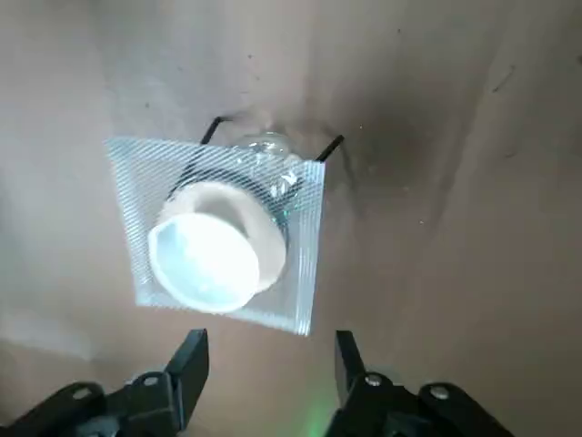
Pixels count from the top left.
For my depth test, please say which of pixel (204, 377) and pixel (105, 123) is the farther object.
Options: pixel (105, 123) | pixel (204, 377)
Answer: pixel (105, 123)
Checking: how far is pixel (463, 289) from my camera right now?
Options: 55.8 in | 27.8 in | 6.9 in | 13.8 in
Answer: 13.8 in
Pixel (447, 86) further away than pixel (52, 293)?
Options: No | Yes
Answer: No
